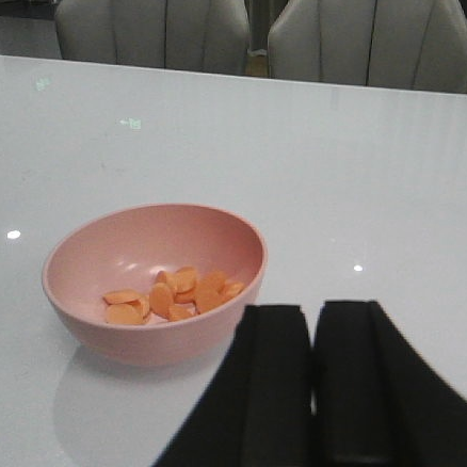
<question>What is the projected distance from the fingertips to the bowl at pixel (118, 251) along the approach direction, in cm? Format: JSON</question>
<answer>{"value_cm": 23.9}</answer>
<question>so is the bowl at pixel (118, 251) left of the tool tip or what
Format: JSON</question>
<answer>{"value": true}</answer>
